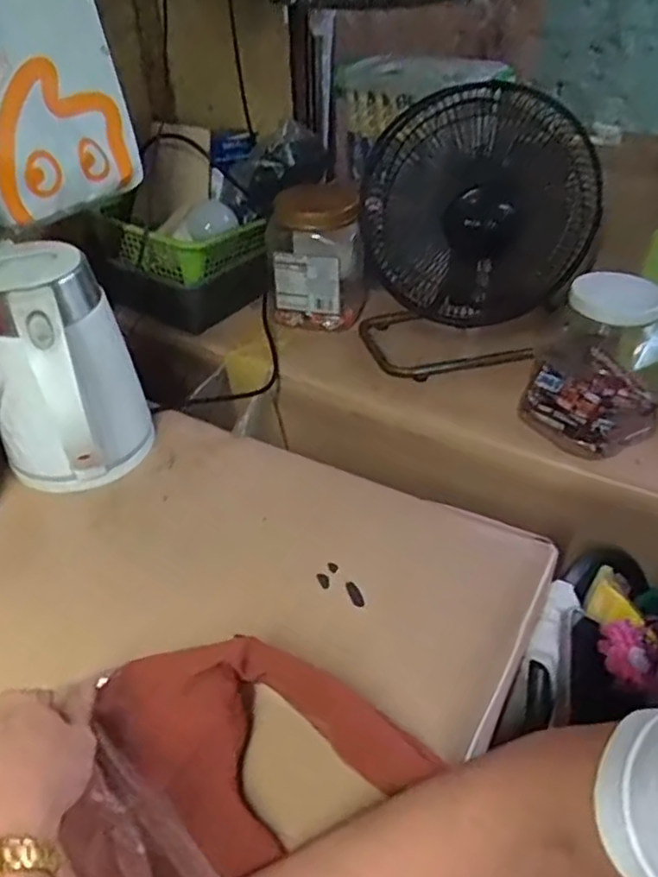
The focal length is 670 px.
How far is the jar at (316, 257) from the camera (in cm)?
93.9
